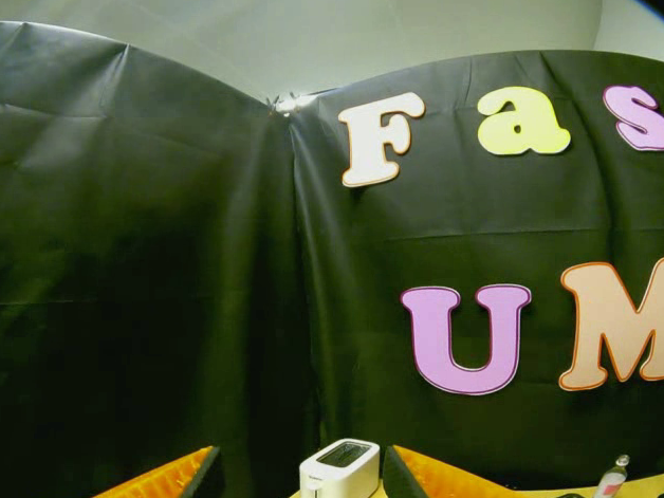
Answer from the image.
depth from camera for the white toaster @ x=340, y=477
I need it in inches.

20

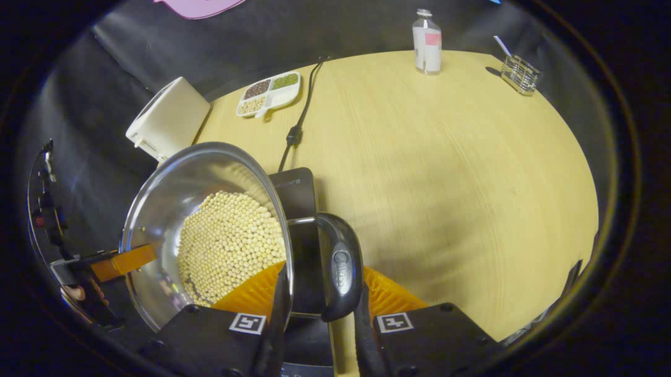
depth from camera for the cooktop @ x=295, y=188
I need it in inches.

9

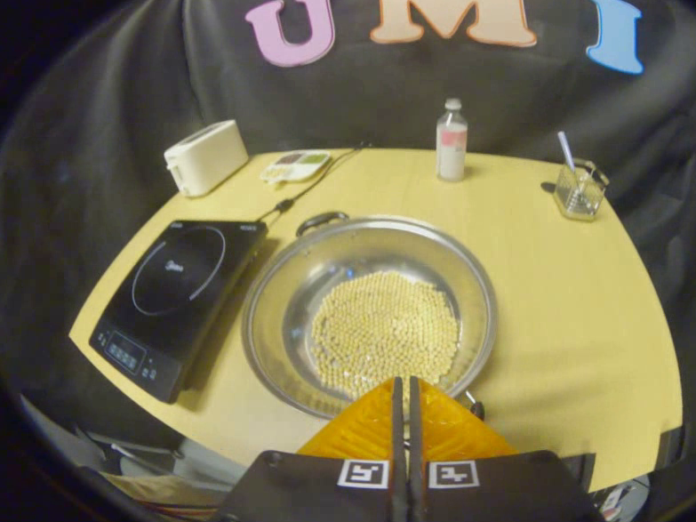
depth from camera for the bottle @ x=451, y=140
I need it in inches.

20

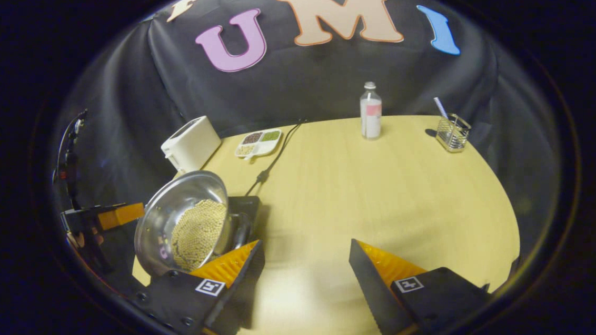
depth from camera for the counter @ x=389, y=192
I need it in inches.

12

